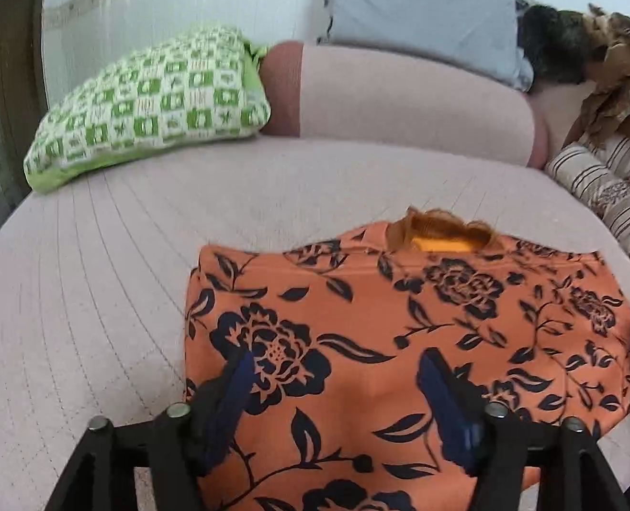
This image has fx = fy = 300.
From the lens, point column 306, row 485 is about 113 millimeters away.
From where the picture was taken, the pale quilted sofa seat at pixel column 96, row 281 is about 240 millimeters away.
Between point column 574, row 256 and point column 388, row 370, the one that comes first in depth is point column 388, row 370.
Point column 353, row 280 sits 231 millimeters from the camera.
From where the picture was taken, point column 463, row 203 is about 399 millimeters away.
